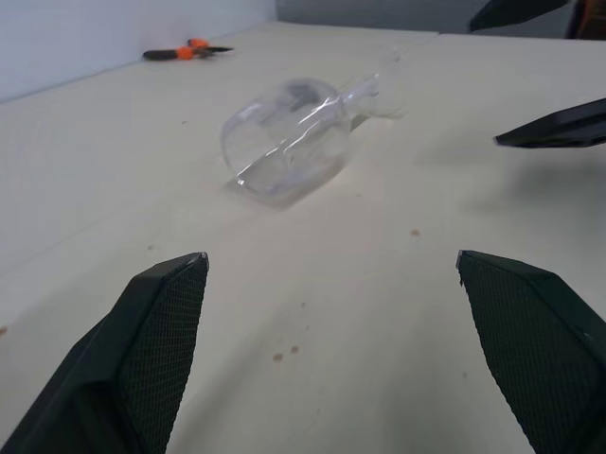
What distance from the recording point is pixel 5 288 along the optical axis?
225 mm

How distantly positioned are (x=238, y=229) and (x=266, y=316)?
0.076m

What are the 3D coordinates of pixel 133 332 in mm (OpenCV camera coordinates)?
(-29, 19, 63)

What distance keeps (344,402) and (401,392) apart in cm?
2.3

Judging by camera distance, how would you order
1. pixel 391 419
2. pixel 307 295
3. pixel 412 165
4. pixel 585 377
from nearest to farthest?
pixel 585 377, pixel 391 419, pixel 307 295, pixel 412 165

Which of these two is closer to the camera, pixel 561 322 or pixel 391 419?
pixel 561 322

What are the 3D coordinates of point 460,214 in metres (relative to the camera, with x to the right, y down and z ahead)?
(0.098, -0.005, 0.241)

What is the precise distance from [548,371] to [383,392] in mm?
95

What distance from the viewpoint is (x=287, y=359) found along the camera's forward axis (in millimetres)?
172

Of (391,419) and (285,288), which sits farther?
(285,288)

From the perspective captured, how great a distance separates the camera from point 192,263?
92 millimetres

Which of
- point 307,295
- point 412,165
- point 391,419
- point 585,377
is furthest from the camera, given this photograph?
point 412,165

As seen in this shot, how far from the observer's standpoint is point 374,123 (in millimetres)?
356

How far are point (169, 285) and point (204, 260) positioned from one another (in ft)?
0.081

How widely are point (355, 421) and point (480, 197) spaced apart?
172mm

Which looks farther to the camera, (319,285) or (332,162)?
(332,162)

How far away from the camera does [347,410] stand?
0.149 meters

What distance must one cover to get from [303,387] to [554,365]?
114 mm

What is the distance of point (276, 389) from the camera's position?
16.0 cm

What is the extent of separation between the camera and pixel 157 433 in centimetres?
6.8

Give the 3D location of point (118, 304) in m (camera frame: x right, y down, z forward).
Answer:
(-0.035, 0.015, 0.069)

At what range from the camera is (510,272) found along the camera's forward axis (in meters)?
0.080

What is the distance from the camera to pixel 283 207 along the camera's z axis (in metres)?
0.264
